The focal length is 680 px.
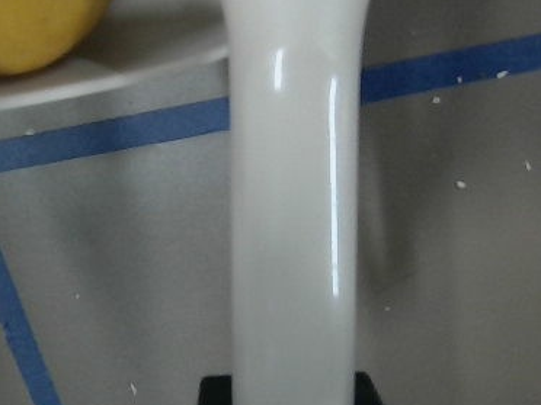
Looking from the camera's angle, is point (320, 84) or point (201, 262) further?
point (201, 262)

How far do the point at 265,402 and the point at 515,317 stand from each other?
11.7cm

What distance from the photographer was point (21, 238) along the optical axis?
0.206 meters

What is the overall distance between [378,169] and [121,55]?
3.11 inches

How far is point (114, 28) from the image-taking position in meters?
0.171

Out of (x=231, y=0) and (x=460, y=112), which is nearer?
(x=231, y=0)

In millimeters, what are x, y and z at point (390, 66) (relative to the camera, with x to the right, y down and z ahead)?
(32, -37, 182)

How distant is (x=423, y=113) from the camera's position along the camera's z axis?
18.8 centimetres

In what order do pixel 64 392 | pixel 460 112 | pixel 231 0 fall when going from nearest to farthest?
pixel 231 0 < pixel 460 112 < pixel 64 392

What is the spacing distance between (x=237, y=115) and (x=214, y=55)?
5.8cm

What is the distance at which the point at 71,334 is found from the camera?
0.222 metres

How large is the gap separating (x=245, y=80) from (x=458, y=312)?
0.425 feet

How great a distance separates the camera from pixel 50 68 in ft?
0.524

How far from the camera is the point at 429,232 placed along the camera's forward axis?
0.204m

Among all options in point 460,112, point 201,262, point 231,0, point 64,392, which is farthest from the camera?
point 64,392

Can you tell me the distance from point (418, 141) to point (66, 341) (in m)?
0.130

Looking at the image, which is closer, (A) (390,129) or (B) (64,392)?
(A) (390,129)

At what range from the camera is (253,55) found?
0.117m

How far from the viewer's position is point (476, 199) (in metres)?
0.199

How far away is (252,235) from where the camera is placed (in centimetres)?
12.3

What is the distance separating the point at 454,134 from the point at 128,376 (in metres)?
0.132

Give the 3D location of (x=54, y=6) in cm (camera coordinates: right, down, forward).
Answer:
(-4.4, -4.0, 13.3)

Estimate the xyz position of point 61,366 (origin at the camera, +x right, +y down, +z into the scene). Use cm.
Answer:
(-7.1, 5.6, 22.8)
